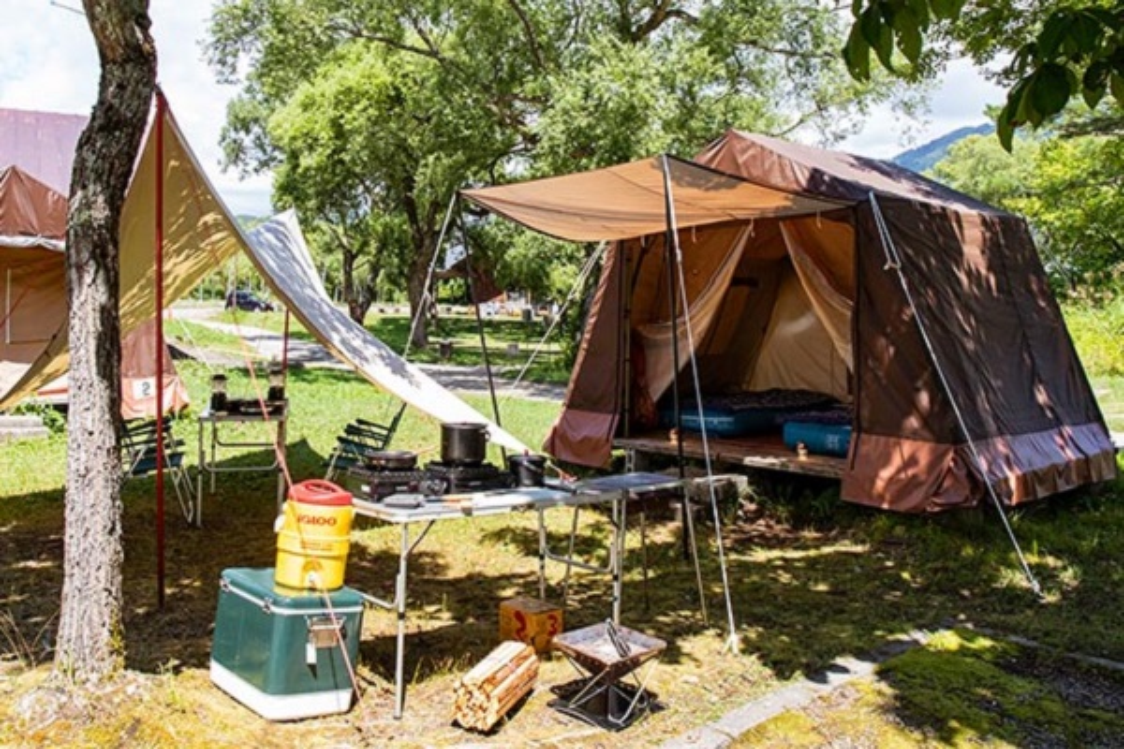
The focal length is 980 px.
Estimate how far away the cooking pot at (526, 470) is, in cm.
391.8
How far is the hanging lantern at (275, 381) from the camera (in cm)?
710.2
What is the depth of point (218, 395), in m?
6.234
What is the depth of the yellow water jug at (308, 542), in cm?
329.1
